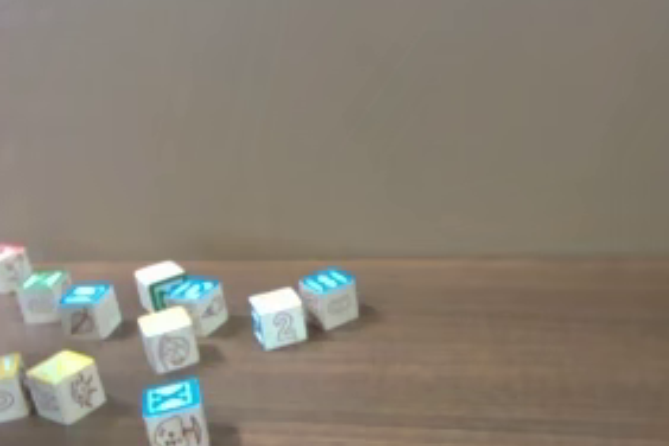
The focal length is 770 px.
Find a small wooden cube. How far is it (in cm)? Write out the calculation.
Location: (169, 402)
Edges: (148, 427), (203, 413)
Size in pixels = √((203 - 148)² + (427 - 413)²) = 57 px
Real size ≈ 2.9 cm
Distance from the camera = focal length × real size / size in pixels = 770 × 2.9 / 57 = 39.2 cm
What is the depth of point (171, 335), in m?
0.502
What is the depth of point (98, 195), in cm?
66.6
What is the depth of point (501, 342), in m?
0.514
